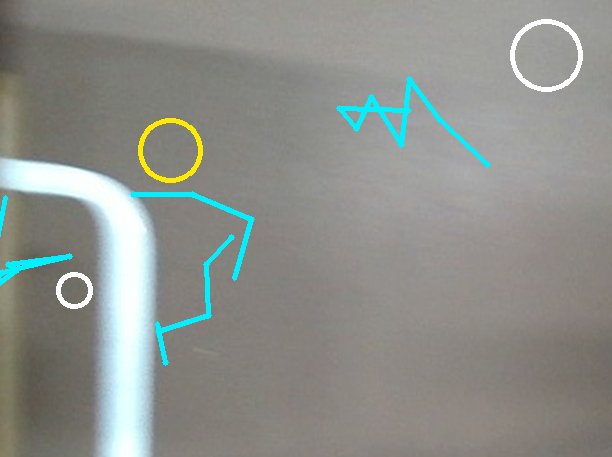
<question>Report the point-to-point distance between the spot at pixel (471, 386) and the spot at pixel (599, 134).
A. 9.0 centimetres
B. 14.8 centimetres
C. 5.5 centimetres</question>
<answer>B. 14.8 centimetres</answer>
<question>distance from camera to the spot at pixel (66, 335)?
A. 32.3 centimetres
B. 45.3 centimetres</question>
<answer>A. 32.3 centimetres</answer>
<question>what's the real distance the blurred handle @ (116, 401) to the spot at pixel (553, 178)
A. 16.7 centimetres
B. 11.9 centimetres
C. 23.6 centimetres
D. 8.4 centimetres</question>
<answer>C. 23.6 centimetres</answer>
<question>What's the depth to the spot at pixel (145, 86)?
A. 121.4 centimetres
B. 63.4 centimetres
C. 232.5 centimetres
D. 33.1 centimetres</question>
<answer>D. 33.1 centimetres</answer>
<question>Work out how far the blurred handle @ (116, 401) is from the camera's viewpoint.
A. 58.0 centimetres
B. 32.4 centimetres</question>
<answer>B. 32.4 centimetres</answer>
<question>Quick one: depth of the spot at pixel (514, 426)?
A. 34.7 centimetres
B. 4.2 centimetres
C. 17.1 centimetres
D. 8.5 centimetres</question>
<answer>A. 34.7 centimetres</answer>
